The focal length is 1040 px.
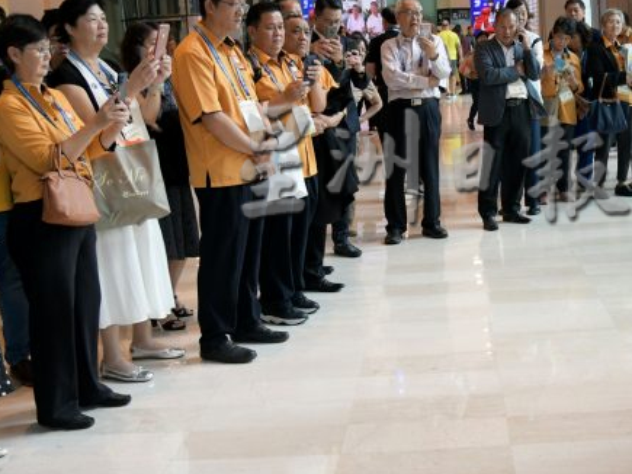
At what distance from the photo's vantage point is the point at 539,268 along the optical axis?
19.9 feet

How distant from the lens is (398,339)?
4809 millimetres

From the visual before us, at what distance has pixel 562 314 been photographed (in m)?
4.98

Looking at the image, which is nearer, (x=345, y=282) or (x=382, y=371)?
(x=382, y=371)

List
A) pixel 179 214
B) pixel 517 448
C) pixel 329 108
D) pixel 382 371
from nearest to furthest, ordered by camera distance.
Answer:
pixel 517 448 < pixel 382 371 < pixel 179 214 < pixel 329 108

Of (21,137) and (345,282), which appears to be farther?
(345,282)

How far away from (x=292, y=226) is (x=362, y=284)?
2.61 ft

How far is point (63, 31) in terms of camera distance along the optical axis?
14.8 ft

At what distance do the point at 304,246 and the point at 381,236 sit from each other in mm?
2063

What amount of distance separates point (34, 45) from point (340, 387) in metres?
1.73

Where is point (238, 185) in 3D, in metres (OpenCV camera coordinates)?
(-0.32, -0.22, 4.50)

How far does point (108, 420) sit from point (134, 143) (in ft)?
3.46

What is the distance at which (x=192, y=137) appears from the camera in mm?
4511

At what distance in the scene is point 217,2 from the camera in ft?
14.6

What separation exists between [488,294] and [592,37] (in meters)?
3.48

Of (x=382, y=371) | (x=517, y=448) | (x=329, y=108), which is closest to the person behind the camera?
(x=517, y=448)

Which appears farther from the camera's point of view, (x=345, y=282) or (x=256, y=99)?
(x=345, y=282)

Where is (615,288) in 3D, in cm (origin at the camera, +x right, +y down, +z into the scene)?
(159, 28, 539)

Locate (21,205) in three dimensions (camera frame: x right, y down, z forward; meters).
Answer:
(-1.04, -0.12, 3.83)

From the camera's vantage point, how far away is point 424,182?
7313 millimetres

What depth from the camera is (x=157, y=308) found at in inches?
179

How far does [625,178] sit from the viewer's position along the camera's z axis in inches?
338

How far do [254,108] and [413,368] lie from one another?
133 centimetres
